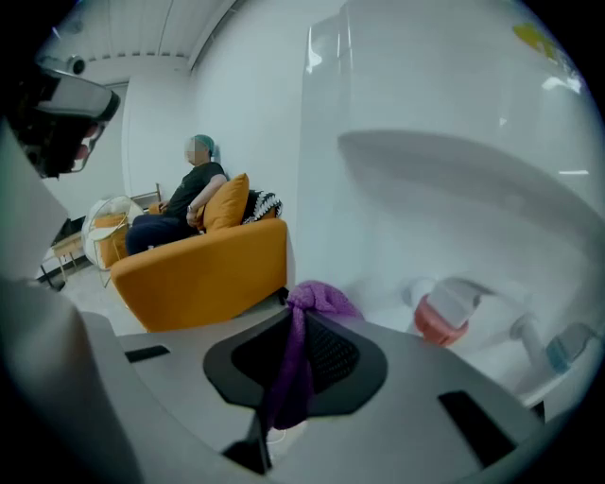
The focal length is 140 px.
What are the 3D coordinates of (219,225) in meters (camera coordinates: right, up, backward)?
(-0.379, 0.063, -0.582)

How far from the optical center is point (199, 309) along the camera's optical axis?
0.450 m

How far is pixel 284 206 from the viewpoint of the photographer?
648mm

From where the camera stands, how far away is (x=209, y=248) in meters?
0.435

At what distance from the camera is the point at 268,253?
63.6cm

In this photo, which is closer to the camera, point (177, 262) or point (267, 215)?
point (177, 262)

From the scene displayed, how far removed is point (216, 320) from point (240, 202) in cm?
52.9

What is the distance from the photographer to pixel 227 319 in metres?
0.550

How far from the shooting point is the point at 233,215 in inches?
22.91

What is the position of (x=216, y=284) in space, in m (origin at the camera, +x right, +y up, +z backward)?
(-0.336, -0.169, -0.478)

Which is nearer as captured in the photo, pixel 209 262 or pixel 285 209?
pixel 209 262

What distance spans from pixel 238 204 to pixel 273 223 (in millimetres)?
176

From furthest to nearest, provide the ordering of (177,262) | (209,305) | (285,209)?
1. (285,209)
2. (209,305)
3. (177,262)

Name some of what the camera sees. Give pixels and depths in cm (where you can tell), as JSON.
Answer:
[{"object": "orange sofa", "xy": [203, 270], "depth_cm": 43.3}, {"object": "purple cloth", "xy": [319, 299]}, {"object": "person", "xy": [188, 198]}, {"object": "water dispenser", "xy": [444, 105]}]

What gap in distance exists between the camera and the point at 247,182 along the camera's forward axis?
572 millimetres

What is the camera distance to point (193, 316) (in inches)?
17.08

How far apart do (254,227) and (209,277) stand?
263 mm
